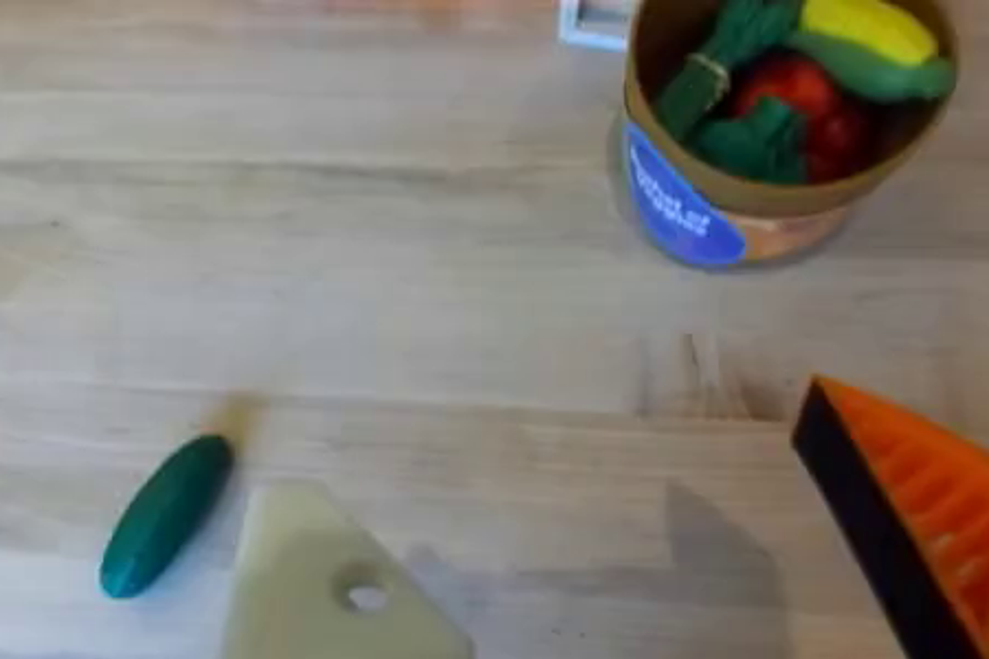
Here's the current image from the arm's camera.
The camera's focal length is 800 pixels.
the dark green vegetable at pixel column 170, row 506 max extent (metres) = 0.09
